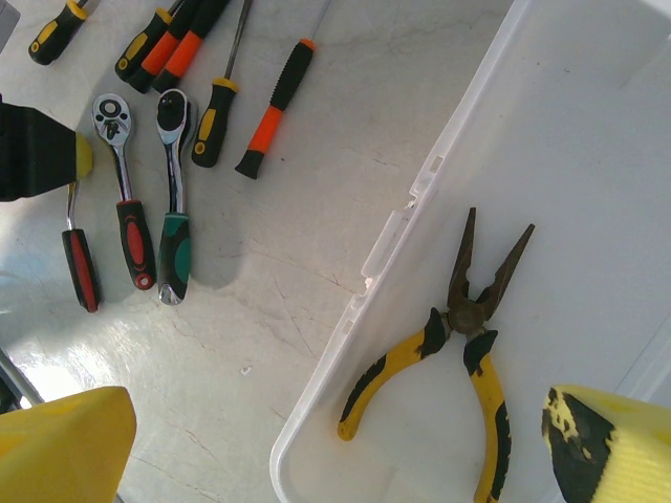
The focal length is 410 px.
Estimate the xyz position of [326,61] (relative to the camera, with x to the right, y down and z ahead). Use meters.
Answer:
(-0.003, -0.123, 0.263)

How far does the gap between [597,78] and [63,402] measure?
0.849 ft

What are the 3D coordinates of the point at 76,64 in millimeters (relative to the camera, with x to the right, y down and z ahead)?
(-215, -159, 344)

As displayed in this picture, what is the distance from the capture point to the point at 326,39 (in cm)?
26.3

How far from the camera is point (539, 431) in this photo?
0.717 ft

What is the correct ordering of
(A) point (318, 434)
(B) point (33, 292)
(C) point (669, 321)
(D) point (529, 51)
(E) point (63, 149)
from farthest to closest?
(B) point (33, 292) > (E) point (63, 149) > (A) point (318, 434) > (D) point (529, 51) > (C) point (669, 321)

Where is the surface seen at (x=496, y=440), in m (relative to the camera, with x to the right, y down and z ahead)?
(0.089, 0.100, 0.218)

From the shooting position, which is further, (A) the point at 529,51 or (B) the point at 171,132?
(B) the point at 171,132

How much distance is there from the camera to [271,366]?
279 mm

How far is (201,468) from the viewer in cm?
30.0

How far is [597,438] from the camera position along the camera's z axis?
0.248 feet

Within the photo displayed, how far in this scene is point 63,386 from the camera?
1.153ft

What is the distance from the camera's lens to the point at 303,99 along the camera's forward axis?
0.884 ft

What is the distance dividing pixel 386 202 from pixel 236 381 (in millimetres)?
162

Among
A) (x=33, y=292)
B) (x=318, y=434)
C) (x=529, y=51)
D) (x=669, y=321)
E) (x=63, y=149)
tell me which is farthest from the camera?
(x=33, y=292)

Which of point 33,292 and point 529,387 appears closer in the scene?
point 529,387

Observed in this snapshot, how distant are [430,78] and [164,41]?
7.73 inches

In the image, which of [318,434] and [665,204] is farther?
[318,434]

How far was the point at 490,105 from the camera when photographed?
0.747 feet

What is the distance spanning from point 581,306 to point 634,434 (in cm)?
16.3

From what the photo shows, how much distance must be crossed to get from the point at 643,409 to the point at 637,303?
0.516 feet

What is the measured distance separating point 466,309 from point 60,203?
13.38 inches

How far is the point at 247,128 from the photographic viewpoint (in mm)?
284
